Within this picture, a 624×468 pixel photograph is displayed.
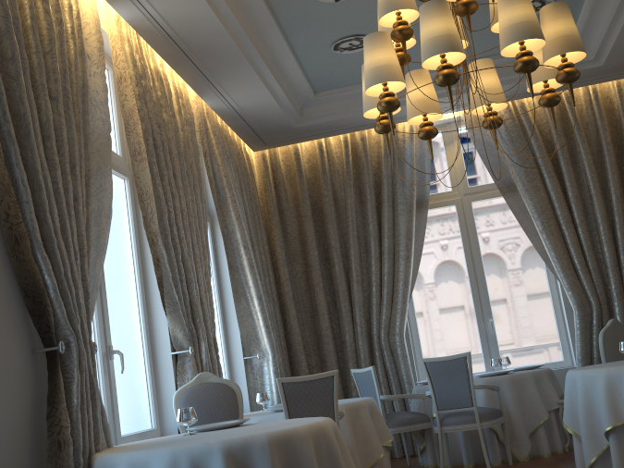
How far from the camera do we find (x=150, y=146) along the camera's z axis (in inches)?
266

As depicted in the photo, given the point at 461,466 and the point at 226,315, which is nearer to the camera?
the point at 461,466

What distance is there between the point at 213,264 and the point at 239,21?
3.15 m

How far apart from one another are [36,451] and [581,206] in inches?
290

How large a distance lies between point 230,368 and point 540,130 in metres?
4.80

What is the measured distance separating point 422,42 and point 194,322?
3.31 m

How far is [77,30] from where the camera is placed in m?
5.77

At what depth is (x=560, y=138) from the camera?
10.1 metres

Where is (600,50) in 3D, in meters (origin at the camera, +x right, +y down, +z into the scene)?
(3.14, -2.00, 9.10)

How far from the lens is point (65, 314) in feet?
14.9

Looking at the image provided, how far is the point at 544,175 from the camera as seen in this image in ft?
32.8

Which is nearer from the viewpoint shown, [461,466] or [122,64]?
[122,64]

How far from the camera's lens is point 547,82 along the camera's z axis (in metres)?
5.73

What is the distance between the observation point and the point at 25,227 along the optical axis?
174 inches

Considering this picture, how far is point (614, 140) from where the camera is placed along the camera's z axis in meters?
10.1

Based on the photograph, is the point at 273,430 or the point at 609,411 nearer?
the point at 273,430

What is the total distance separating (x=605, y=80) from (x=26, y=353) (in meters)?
7.91

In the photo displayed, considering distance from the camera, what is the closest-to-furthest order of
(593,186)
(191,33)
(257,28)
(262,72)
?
1. (191,33)
2. (257,28)
3. (262,72)
4. (593,186)

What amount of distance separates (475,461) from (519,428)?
21.6 inches

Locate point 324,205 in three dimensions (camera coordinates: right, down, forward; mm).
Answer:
(161, -357, 10415)

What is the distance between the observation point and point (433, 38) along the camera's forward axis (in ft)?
15.6

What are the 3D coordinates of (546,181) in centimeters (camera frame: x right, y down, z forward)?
(281, -63, 998)

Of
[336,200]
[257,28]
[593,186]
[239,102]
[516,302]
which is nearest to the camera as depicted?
[257,28]
